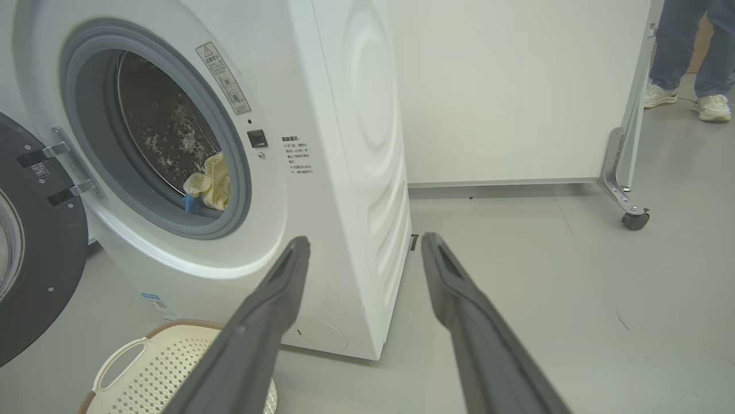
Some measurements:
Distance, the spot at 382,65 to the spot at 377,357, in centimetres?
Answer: 53.9 cm
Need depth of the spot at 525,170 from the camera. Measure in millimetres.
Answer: 935 mm
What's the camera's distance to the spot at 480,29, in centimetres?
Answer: 76.3 cm
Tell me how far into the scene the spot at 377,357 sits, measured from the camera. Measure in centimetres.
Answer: 53.1 cm
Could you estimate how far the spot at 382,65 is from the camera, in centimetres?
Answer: 50.1 cm
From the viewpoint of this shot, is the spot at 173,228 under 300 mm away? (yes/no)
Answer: no
